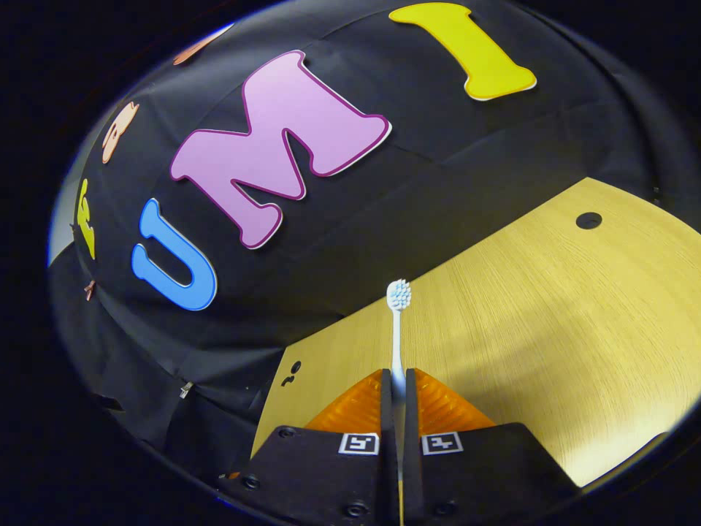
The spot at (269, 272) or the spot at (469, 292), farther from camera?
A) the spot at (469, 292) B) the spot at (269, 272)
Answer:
B
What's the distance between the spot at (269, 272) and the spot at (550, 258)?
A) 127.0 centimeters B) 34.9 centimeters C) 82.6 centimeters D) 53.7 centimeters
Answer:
D
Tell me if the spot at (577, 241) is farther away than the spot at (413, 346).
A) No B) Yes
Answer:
A
